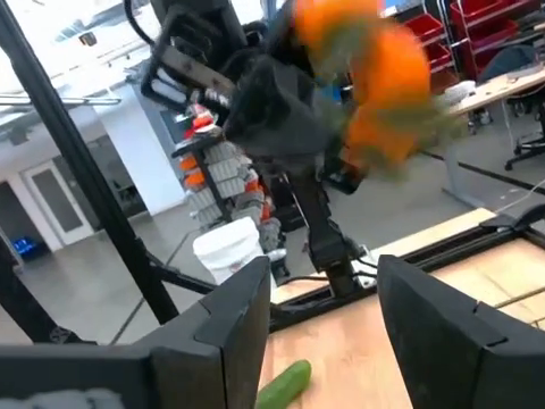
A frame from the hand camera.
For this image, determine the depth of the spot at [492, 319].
0.06 m
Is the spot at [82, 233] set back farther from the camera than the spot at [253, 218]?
yes
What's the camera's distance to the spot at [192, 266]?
3.84 m
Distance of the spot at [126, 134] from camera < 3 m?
no
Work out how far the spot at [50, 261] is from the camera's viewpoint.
5.37 m
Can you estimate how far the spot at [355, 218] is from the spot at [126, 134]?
3.62 m
